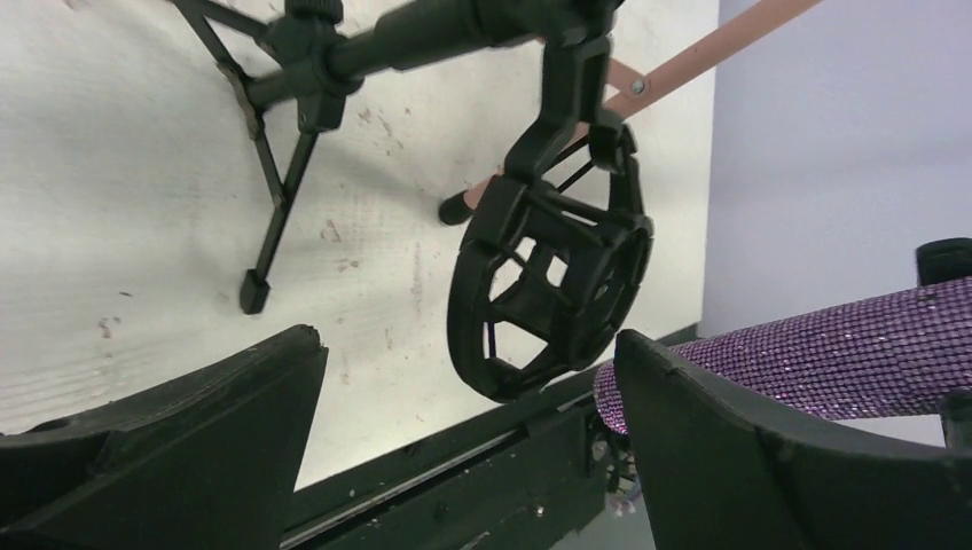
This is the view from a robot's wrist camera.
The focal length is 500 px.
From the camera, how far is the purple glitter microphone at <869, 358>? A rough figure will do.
About 15 cm.
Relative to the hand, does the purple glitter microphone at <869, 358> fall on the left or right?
right
